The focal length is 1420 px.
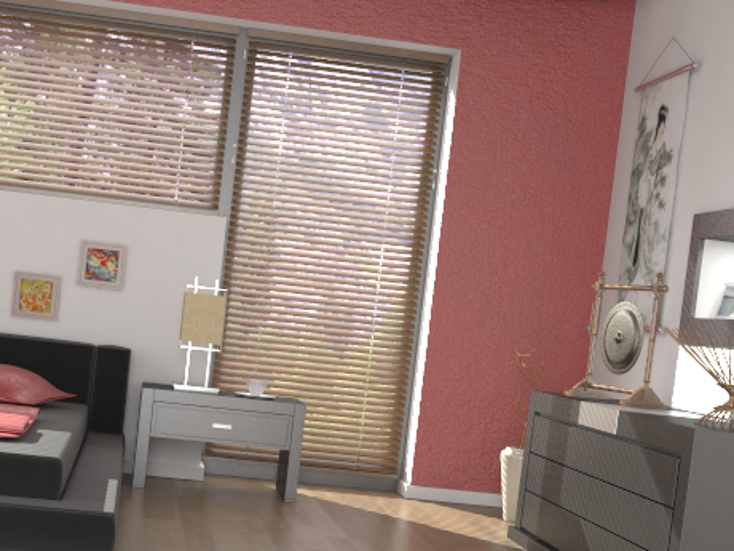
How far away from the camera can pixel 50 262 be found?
629cm

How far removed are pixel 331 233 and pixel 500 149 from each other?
0.88m

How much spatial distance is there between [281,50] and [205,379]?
1.61 m

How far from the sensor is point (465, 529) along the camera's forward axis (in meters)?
5.78

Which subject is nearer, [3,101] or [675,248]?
[675,248]

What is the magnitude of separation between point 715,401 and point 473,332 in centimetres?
162

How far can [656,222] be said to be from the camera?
611 cm

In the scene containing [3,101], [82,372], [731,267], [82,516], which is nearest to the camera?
[82,516]

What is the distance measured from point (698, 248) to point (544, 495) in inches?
45.5

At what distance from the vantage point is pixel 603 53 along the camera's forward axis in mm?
6811

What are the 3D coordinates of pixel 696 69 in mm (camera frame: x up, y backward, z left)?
(833, -5954, -1343)

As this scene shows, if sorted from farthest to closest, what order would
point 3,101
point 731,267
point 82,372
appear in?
point 3,101
point 82,372
point 731,267

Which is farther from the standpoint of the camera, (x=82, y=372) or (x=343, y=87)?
(x=343, y=87)

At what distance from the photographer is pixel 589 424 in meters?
4.93

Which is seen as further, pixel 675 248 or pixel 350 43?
pixel 350 43

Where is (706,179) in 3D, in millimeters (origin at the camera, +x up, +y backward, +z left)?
(370, -5690, -1331)

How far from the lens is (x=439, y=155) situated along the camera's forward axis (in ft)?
22.6

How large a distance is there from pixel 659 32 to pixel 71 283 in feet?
9.32

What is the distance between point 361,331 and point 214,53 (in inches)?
58.1

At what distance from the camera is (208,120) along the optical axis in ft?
22.0

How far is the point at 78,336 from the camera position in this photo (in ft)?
20.7

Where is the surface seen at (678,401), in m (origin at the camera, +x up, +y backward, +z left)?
(-0.50, -5.64, -1.24)

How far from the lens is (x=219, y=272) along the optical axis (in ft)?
21.0
